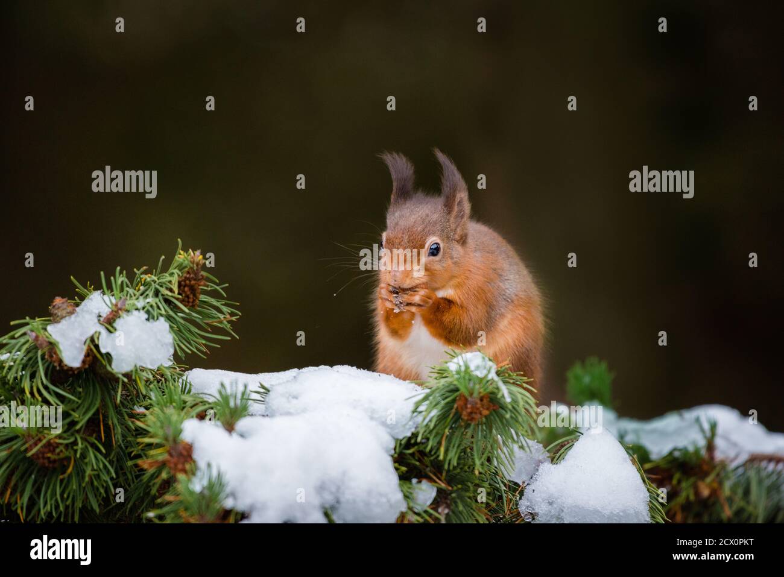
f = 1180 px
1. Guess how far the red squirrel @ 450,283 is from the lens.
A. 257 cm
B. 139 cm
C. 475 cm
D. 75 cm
D. 75 cm
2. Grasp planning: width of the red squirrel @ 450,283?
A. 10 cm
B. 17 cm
A. 10 cm
